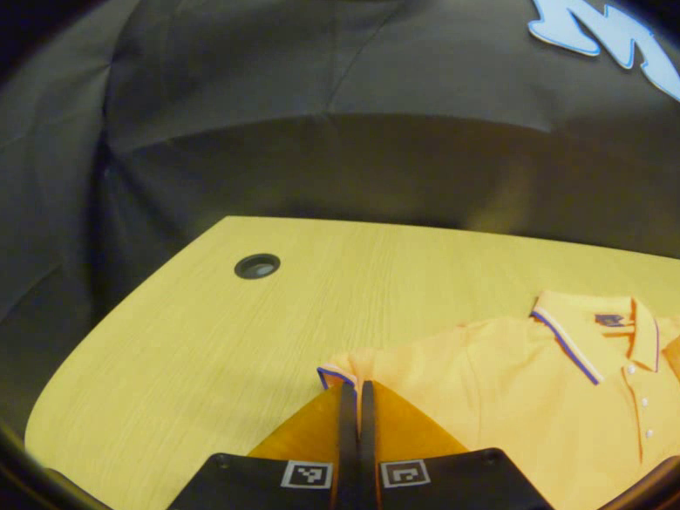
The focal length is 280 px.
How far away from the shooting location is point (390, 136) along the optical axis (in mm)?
350

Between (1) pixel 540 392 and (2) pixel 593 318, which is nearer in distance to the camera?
(1) pixel 540 392

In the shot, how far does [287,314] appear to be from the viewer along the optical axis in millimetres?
249

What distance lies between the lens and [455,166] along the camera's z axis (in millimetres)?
348

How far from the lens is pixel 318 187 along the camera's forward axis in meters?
0.421

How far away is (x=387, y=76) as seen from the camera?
1.005 feet

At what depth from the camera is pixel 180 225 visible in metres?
0.537

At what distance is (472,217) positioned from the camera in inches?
14.87

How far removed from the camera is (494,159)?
324mm

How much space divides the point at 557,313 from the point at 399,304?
16.7 centimetres

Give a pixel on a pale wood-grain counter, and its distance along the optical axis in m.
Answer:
[191, 352], 0.202 m

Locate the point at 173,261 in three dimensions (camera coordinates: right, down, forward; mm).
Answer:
(-232, 8, 341)

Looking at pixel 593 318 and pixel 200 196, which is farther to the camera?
pixel 200 196

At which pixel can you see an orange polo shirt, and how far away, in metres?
[529, 397], 0.143 metres

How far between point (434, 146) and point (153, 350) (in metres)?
0.425

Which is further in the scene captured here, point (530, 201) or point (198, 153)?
point (198, 153)

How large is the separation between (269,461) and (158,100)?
65.6 cm

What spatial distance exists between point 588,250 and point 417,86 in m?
0.393

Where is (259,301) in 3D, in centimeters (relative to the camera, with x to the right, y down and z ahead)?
(-8.1, 5.2, 26.6)
